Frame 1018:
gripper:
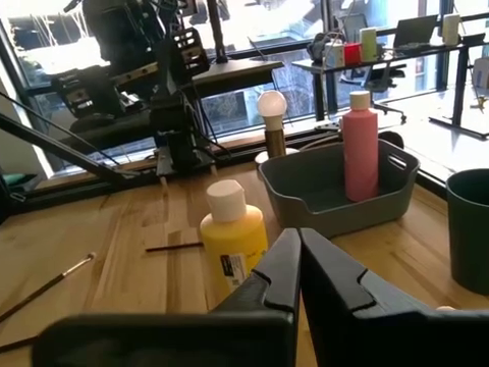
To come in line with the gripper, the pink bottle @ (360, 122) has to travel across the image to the left.
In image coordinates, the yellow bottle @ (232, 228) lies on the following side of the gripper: left.
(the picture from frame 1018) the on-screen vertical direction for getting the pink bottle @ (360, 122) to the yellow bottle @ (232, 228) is down
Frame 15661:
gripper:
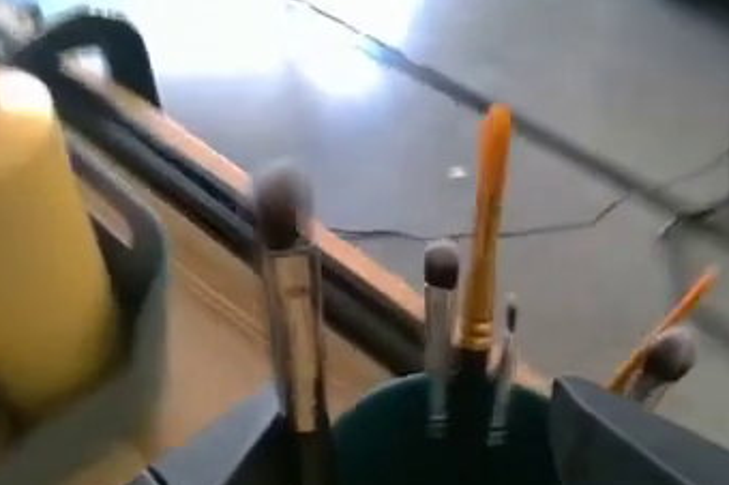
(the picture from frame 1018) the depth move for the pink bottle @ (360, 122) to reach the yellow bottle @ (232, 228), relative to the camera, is closer
